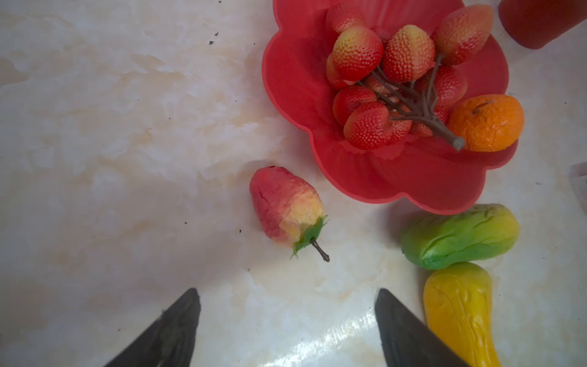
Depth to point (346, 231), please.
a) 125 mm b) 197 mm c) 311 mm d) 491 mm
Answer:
b
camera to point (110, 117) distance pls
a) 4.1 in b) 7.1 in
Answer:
b
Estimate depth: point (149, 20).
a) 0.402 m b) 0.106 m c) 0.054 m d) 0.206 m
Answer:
d
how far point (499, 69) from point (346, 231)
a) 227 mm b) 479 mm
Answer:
a
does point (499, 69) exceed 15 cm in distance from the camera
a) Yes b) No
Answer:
a
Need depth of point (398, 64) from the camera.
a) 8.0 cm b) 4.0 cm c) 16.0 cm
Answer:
c
